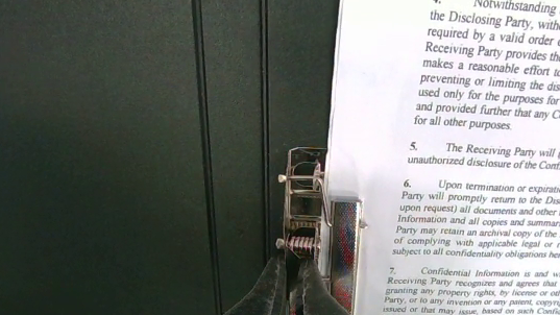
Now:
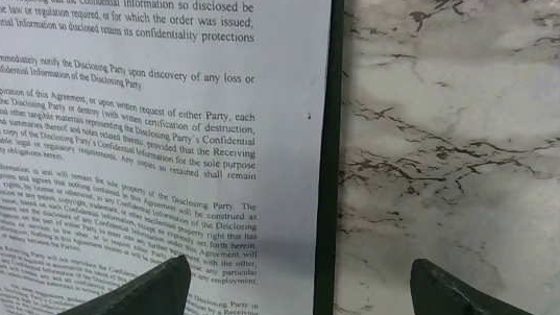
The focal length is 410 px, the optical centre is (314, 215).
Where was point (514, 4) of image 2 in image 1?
out of view
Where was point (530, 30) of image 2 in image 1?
out of view
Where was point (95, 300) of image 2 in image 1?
on the gripper
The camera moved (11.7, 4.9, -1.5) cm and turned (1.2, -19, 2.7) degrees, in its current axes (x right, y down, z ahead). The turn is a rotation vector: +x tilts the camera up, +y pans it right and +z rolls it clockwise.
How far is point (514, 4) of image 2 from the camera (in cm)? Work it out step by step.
In image 1: out of view, so can't triangulate
Estimated depth ≈ 11.7 cm
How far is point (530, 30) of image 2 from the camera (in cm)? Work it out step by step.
In image 1: out of view, so can't triangulate
Estimated depth ≈ 11.8 cm
